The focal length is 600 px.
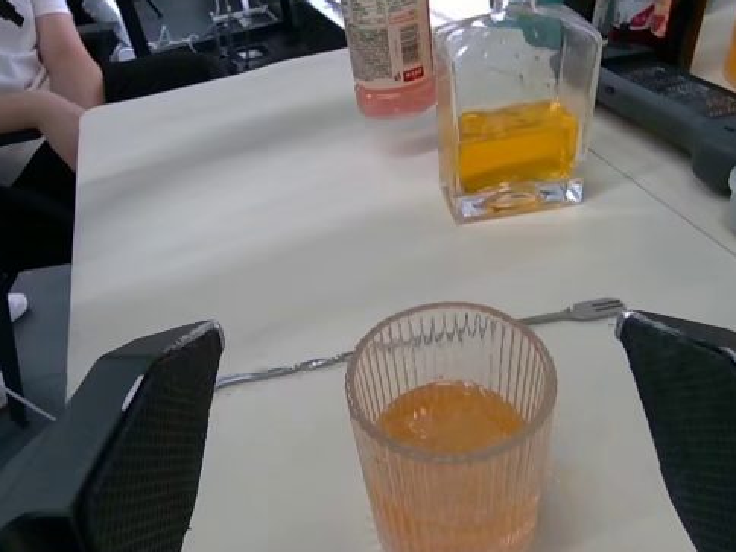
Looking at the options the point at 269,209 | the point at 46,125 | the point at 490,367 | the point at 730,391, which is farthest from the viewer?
the point at 46,125

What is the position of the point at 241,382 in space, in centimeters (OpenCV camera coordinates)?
(-6.8, 5.7, 32.0)

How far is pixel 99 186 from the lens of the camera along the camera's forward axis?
19.54 inches

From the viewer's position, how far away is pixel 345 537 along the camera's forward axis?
0.25 meters

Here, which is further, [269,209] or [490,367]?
[269,209]

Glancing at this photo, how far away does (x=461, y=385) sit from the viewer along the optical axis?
234 millimetres

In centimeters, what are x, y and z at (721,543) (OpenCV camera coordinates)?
(4.6, 3.5, 7.5)

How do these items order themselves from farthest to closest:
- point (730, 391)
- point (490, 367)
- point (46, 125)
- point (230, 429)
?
point (46, 125) → point (230, 429) → point (490, 367) → point (730, 391)

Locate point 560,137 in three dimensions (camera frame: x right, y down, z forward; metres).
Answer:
(0.123, -0.088, 0.384)

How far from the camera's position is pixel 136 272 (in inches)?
15.82

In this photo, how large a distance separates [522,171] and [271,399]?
0.22 meters

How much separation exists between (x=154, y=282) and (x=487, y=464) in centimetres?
28.5

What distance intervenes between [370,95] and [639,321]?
40.1 cm

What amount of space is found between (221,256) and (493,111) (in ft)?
0.66

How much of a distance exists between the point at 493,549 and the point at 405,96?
0.34 metres

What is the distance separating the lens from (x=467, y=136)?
38.3 centimetres

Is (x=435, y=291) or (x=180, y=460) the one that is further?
(x=435, y=291)

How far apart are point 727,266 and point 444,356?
22.7cm

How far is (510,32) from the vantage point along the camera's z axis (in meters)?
0.36

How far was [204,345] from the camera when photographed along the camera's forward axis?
8.7 cm

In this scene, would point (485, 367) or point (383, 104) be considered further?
point (383, 104)

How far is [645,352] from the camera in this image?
0.10 metres

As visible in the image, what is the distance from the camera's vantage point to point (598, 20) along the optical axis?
531mm
